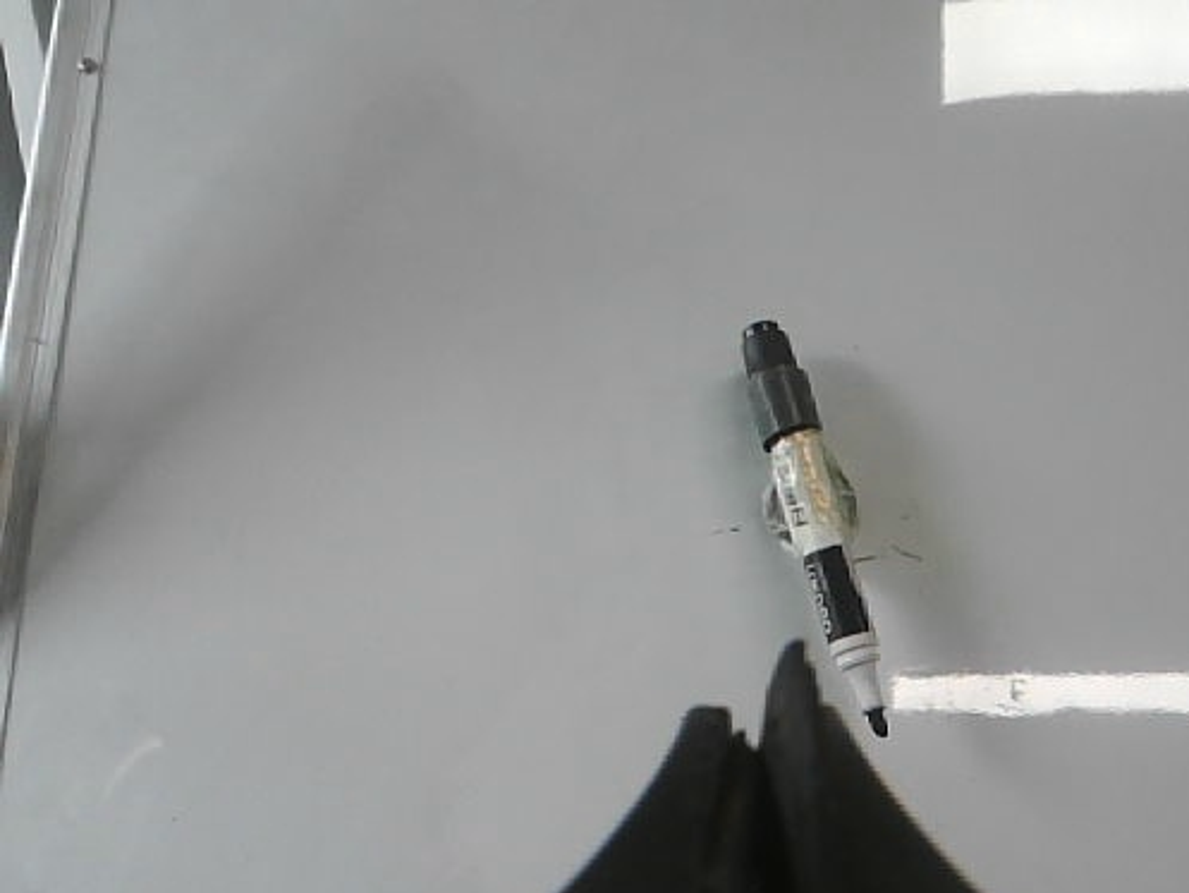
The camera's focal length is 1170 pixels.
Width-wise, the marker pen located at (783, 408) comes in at 1.8 centimetres.
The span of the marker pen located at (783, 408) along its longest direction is 13.4 centimetres.
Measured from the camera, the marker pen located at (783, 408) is 36.5 centimetres away.
